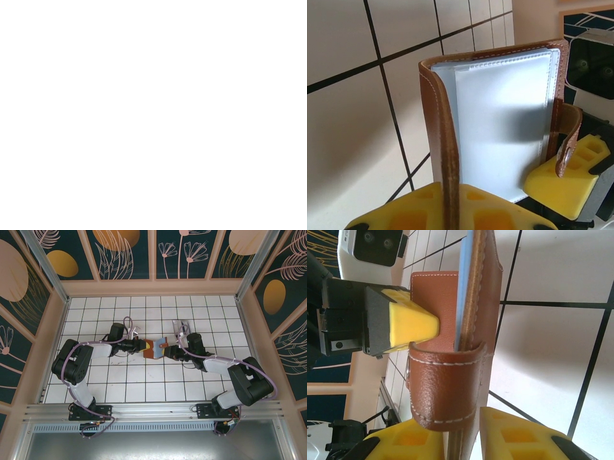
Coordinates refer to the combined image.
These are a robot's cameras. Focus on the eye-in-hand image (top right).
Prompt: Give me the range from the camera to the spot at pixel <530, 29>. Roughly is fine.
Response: around 64 cm

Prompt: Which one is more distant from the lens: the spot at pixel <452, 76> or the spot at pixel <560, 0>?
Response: the spot at pixel <560, 0>

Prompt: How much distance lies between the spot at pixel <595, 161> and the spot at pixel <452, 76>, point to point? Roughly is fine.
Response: around 11 cm

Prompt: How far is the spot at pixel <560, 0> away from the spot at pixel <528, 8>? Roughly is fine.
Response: around 8 cm

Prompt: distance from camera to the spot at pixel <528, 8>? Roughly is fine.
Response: around 62 cm

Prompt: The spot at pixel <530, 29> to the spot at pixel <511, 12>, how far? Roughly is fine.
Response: around 8 cm

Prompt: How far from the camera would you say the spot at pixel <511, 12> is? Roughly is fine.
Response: around 59 cm

